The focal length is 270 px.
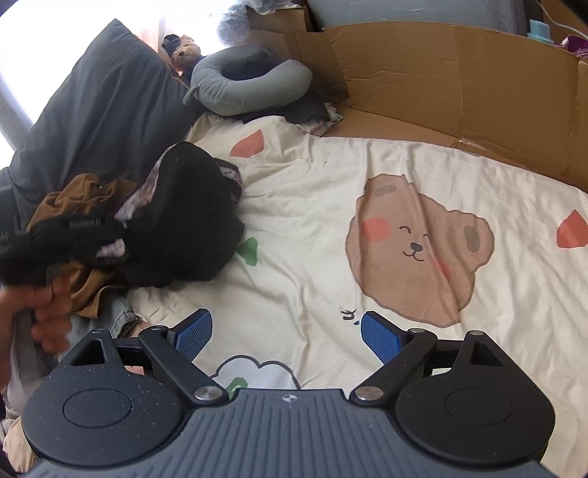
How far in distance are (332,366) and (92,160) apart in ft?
2.19

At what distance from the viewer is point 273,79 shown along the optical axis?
1.681ft

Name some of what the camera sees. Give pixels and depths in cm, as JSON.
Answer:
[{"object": "dark grey pillow", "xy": [96, 107], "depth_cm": 45.8}, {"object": "grey neck pillow", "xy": [250, 85], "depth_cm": 50.8}, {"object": "brown garment", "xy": [70, 198], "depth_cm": 43.0}, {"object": "cream bear-print sheet", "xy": [330, 205], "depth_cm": 38.5}, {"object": "small teddy bear", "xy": [185, 51], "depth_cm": 55.7}]

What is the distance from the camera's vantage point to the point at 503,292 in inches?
8.66

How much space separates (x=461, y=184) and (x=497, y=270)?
0.465ft

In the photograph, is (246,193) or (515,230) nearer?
(515,230)

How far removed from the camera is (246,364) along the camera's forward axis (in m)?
0.28

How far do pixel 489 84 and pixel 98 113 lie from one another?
2.562ft

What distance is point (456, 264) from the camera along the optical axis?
26.2 cm

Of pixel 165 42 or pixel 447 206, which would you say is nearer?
pixel 447 206

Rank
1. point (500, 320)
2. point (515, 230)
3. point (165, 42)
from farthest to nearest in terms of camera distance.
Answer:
point (165, 42)
point (515, 230)
point (500, 320)

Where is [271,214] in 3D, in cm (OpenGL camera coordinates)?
(-2.9, 5.7, -42.1)

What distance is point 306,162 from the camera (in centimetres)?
46.7

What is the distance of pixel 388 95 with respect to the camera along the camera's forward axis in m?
0.48

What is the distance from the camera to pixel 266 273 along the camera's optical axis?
35.5 centimetres

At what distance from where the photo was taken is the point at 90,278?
0.37m

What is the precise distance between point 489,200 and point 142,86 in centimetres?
73.6

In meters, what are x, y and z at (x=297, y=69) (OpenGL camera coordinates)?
(0.016, 0.408, -0.524)
